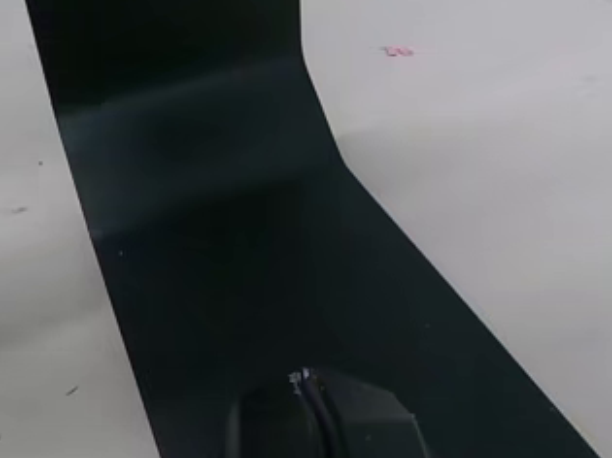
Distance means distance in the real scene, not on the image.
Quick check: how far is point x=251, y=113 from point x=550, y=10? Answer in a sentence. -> The straight-line distance between point x=251, y=113 and point x=550, y=10 is 4.2 inches.
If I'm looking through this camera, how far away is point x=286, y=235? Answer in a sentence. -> Along the camera's viewing axis, point x=286, y=235 is 5.4 inches out.
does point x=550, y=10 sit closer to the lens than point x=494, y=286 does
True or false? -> false
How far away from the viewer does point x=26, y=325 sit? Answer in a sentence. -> Measured from the camera, point x=26, y=325 is 5.2 inches away.
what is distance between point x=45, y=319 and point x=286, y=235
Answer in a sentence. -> As the crow flies, point x=45, y=319 to point x=286, y=235 is 1.8 inches.
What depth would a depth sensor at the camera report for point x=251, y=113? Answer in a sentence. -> The depth of point x=251, y=113 is 6.0 inches.
